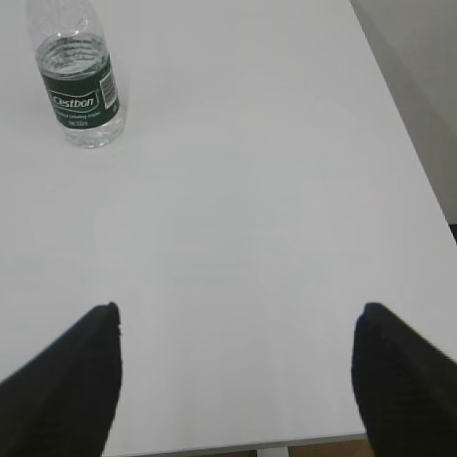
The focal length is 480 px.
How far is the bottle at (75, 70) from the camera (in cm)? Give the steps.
True span ≈ 5.8 cm
Edge pixels: (42, 79), (110, 61)
Span in pixels = √((110 - 42)² + (79 - 61)²) = 70 px
Depth = focal length · true span / span in pixels = 480 · 5.8 / 70 = 39.8 cm
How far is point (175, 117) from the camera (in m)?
0.497
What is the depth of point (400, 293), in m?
0.378
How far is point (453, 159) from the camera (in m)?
1.053
